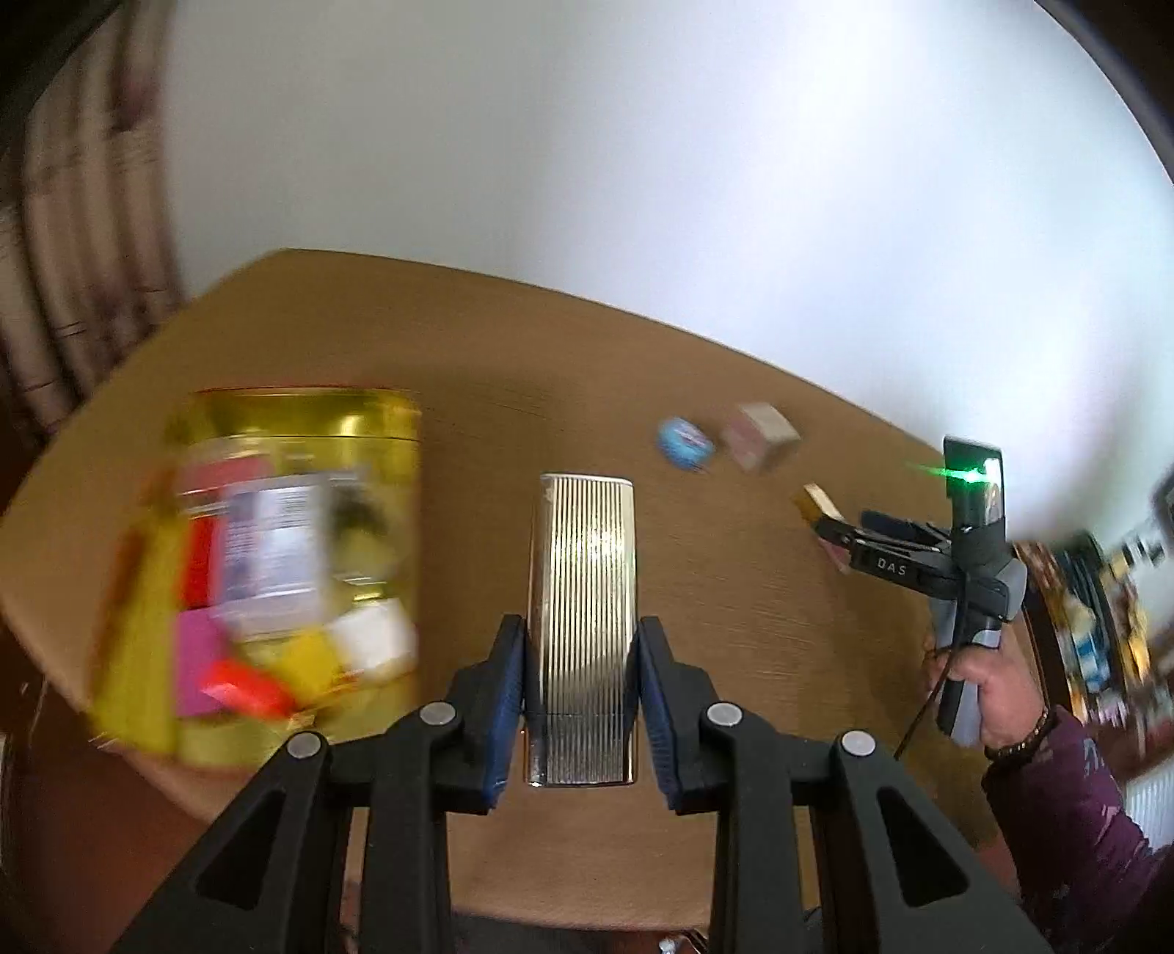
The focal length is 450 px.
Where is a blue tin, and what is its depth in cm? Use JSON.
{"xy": [684, 439], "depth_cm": 35.3}
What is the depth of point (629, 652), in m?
0.107
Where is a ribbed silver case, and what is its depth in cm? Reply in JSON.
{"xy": [585, 609], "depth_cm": 11.0}
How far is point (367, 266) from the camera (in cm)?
46.5
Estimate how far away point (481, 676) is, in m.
0.090
